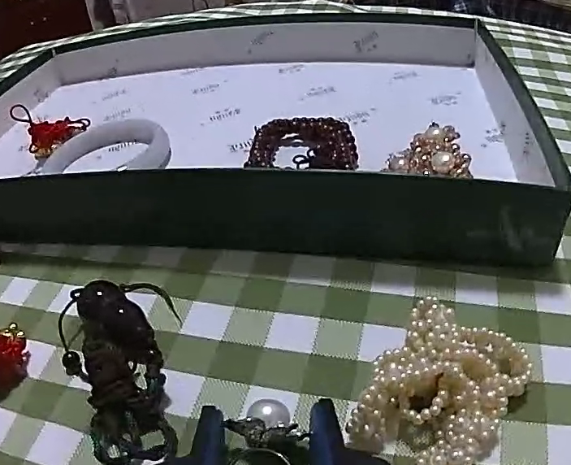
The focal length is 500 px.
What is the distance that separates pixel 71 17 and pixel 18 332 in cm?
219.5

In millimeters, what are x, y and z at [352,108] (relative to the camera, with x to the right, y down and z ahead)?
(38, -70, 271)

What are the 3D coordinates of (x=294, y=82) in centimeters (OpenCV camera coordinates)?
(0.6, -9.6, 30.9)

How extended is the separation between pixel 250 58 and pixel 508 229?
247 mm

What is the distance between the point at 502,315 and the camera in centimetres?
15.0

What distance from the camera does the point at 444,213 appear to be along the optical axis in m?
0.16

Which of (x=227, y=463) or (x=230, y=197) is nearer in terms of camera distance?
(x=227, y=463)

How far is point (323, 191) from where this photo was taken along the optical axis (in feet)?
0.52

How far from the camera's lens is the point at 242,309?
16.2cm

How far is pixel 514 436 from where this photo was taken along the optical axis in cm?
11.6

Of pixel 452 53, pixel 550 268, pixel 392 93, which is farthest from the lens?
pixel 452 53

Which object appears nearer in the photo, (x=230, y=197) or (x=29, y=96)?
(x=230, y=197)

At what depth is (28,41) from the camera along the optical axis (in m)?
1.89

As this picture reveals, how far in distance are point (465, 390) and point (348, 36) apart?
273 millimetres

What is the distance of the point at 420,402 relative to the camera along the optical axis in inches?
4.67

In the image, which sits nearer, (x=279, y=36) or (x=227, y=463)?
(x=227, y=463)

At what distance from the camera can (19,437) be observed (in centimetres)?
12.8

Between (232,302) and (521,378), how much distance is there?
9.5 cm

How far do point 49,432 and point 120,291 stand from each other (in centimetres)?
5.2

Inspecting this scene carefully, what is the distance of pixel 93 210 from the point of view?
0.604 ft

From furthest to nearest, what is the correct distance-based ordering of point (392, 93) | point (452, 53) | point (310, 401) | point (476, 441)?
point (452, 53), point (392, 93), point (310, 401), point (476, 441)

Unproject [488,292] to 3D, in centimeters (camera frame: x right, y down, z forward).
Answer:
(6.9, 1.9, 15.9)

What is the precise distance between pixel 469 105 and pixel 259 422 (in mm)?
224
